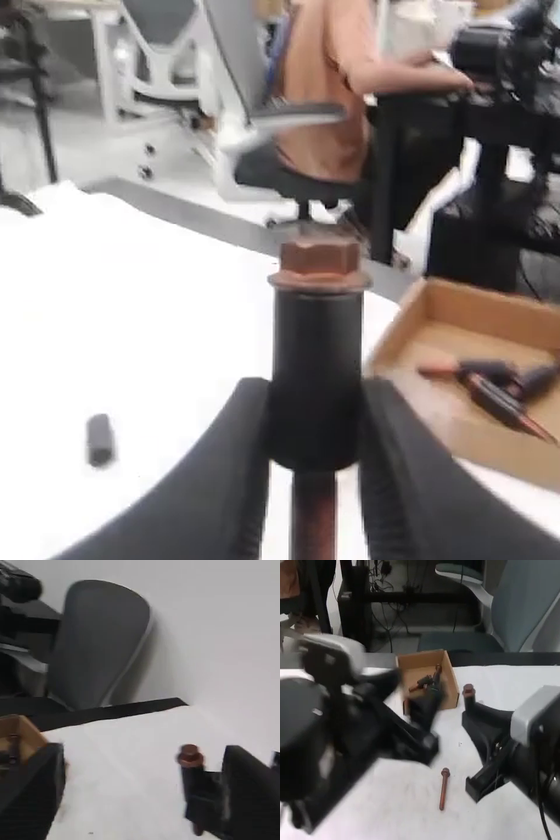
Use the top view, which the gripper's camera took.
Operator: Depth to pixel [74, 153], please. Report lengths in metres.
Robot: roughly 3.162 m
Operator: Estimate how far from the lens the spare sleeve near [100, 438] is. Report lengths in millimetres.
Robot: roughly 396 mm
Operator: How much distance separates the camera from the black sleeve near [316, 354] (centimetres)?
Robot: roughly 11.0 cm
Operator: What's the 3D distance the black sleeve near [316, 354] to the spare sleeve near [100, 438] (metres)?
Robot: roughly 0.323 m
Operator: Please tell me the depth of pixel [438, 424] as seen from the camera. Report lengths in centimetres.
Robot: roughly 39.2 cm
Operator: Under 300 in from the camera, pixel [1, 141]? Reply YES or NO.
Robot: YES
